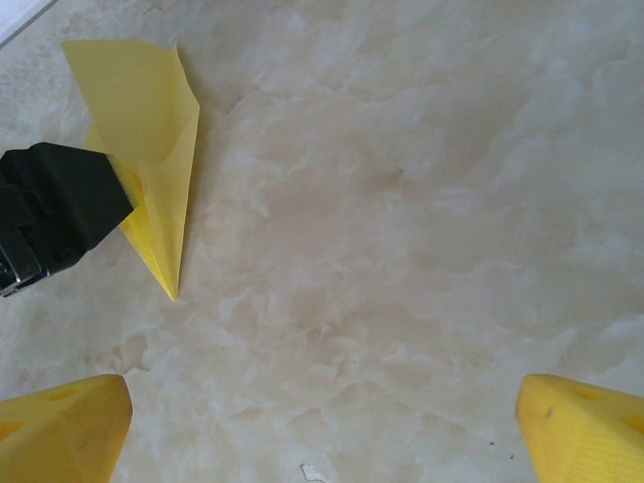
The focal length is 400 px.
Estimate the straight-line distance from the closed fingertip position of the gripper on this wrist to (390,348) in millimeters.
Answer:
100

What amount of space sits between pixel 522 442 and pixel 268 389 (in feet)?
0.412

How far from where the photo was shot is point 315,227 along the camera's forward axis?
0.223 metres

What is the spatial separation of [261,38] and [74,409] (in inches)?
10.67

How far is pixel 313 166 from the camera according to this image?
233 mm

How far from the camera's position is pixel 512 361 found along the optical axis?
6.33 inches

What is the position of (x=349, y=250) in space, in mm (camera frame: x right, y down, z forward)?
(15, 2, 210)

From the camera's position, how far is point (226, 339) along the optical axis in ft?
0.785

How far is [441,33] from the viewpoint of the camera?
0.208 metres

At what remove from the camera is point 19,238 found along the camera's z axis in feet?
0.594

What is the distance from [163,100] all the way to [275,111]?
0.352ft

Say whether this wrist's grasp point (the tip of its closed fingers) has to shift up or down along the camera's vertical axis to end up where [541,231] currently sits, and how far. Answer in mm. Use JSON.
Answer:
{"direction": "up", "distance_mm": 41}

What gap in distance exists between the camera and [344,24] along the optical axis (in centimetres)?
24.3

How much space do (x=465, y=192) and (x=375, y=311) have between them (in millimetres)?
71

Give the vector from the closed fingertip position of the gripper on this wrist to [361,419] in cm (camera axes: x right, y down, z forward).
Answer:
(1.8, 4.7, 9.4)

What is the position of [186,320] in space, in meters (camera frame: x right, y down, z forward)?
(-0.089, 0.049, 0.259)

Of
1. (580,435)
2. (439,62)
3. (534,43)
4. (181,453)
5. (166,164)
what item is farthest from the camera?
(166,164)

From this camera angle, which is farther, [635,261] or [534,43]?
[534,43]

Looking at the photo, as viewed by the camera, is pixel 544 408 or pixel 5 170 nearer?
pixel 544 408

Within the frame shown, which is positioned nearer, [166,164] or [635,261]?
[635,261]

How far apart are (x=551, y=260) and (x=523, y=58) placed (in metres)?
0.096

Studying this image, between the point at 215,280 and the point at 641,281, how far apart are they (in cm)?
21.6

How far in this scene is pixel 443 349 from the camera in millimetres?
176

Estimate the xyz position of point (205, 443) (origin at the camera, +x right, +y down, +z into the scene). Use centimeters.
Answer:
(-6.8, 11.6, 23.1)

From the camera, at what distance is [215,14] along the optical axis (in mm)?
312

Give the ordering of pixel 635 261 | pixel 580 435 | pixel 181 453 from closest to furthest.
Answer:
pixel 580 435 < pixel 635 261 < pixel 181 453

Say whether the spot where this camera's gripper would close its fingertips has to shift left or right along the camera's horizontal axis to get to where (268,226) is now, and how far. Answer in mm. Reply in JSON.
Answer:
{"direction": "left", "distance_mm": 33}
